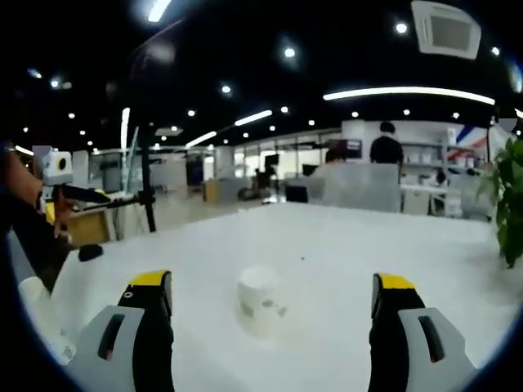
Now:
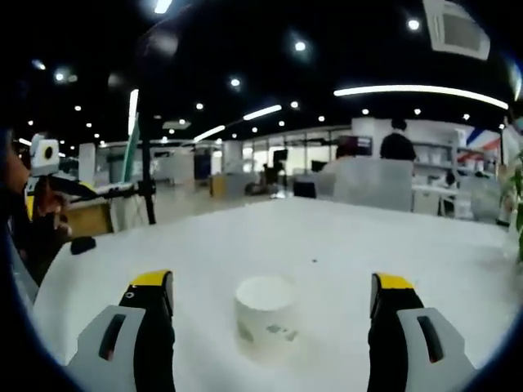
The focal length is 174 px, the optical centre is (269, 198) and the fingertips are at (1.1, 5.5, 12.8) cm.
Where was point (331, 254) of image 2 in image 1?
[321, 254]
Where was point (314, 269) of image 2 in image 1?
[305, 267]
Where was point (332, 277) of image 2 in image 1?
[322, 274]
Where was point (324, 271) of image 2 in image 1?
[315, 269]
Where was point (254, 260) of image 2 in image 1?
[251, 260]
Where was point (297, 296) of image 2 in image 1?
[291, 289]
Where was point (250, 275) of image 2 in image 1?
[246, 274]
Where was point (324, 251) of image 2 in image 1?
[315, 251]
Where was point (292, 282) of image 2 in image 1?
[286, 280]
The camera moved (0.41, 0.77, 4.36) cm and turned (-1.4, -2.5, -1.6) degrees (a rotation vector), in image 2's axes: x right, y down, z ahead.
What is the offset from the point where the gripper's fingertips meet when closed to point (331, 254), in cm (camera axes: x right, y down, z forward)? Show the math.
Match in image 1: (321, 254)
Lens distortion: small
Without the rotation = (321, 254) rotated by (1.4, 2.5, 1.6) degrees = (327, 252)
Disparity in x = 327 − 331 = -4 px, too small to triangulate
Depth ≈ 34.3 cm
Right of the camera ≈ 13.2 cm
Down from the camera ≈ 12.0 cm
From the fingertips = (right, down, depth) − fingertips = (13.2, 12.0, 34.3) − (1.1, 5.5, 12.8) = (12.1, 6.5, 21.5) cm
Would closing now pinch that exact spot? no
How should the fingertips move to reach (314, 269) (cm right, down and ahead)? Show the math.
Match in image 1: (305, 267)
Lens distortion: small
Without the rotation = (305, 267) rotated by (1.4, 2.5, 1.6) degrees = (311, 264)
Disparity in y = 264 − 269 = -5 px, too small to triangulate
Depth ≈ 29.1 cm
Right of the camera ≈ 8.1 cm
Down from the camera ≈ 12.9 cm
From the fingertips = (right, down, depth) − fingertips = (8.1, 12.9, 29.1) − (1.1, 5.5, 12.8) = (7.0, 7.4, 16.3) cm
Would closing now pinch that exact spot? no
